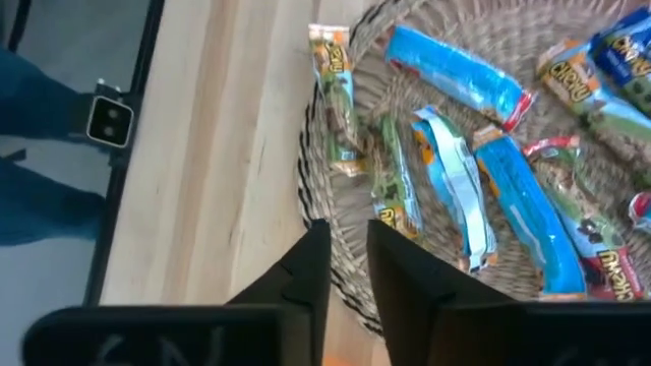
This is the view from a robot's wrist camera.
The straight-line distance between the gripper tips and the wicker tray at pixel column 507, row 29 is 0.263 meters.
